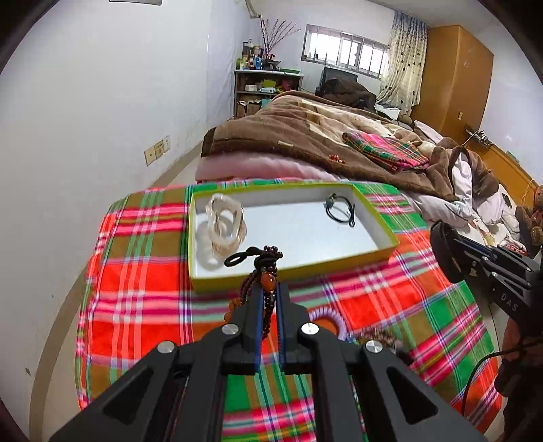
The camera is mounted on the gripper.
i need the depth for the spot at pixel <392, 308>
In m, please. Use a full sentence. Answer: From where the picture was taken, the spot at pixel <392, 308> is about 0.22 meters away.
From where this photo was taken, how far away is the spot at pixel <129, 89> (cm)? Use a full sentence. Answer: Measured from the camera, the spot at pixel <129, 89> is 65 centimeters away.
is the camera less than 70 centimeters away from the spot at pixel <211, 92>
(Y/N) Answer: N.
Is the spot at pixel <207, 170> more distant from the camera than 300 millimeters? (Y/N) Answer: Y.
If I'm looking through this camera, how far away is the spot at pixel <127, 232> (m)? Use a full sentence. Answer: The range from the camera to the spot at pixel <127, 232> is 0.26 meters.
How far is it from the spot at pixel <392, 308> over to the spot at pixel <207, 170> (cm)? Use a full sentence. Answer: From the spot at pixel <392, 308> to the spot at pixel <207, 170> it is 53 centimeters.
